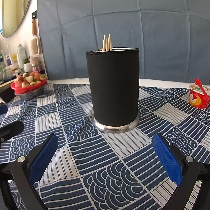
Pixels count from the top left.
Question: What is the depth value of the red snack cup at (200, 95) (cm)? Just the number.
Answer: 25.6

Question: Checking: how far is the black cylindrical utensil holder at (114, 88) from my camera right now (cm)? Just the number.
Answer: 20.1

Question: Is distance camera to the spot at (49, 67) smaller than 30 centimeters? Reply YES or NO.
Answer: NO.

